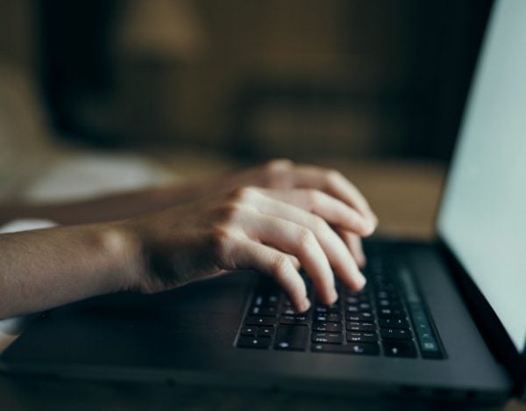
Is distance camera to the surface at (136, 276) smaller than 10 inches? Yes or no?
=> no
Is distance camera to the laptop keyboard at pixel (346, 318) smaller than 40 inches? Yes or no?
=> yes
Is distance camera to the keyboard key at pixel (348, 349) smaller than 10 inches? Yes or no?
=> no
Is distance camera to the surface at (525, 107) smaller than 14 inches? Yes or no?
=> no
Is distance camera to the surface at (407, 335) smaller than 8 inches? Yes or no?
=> no
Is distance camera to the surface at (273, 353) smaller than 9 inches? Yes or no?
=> no
